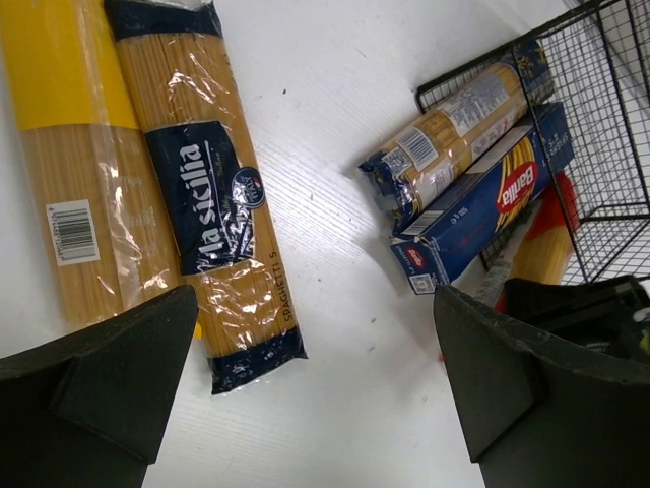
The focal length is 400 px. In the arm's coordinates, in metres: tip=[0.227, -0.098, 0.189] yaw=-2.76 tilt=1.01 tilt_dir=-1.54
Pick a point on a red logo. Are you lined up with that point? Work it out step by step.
Red logo: pixel (520, 182)
Going straight down, the gripper lands at: (218, 278)
Offset right in the picture: about 0.288 m
Offset up in the picture: about 0.088 m
Picture right, in the arm's axes = (cos(yaw), sin(yaw)) = (cos(-2.76), sin(-2.76)) = (-0.928, -0.372)
Picture up, in the arm's axes = (-sin(yaw), cos(yaw)) = (0.372, -0.928)
Move = offset right * picture right + offset up * picture up = 0.288 * (-0.928, -0.372) + 0.088 * (0.372, -0.928) = (-0.235, -0.189) m
New position = tip + move = (0.227, -0.098) + (-0.235, -0.189) = (-0.008, -0.287) m
Length of the move = sqrt((-0.235)^2 + (-0.189)^2) = 0.302 m
Lined up (within 0.02 m)? 0.302 >= 0.02, so no
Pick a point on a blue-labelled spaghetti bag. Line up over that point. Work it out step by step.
Blue-labelled spaghetti bag: pixel (170, 46)
Going straight down, the gripper lands at: (218, 278)
Offset right in the picture: about -0.035 m
Offset up in the picture: about 0.155 m
Picture right, in the arm's axes = (cos(yaw), sin(yaw)) = (cos(-2.76), sin(-2.76)) = (-0.928, -0.372)
Picture up, in the arm's axes = (-sin(yaw), cos(yaw)) = (0.372, -0.928)
Move = offset right * picture right + offset up * picture up = -0.035 * (-0.928, -0.372) + 0.155 * (0.372, -0.928) = (0.090, -0.131) m
New position = tip + move = (0.227, -0.098) + (0.090, -0.131) = (0.317, -0.229) m
Length of the move = sqrt(0.090^2 + (-0.131)^2) = 0.159 m
Lined up already (within 0.02 m)? 0.159 >= 0.02, so no
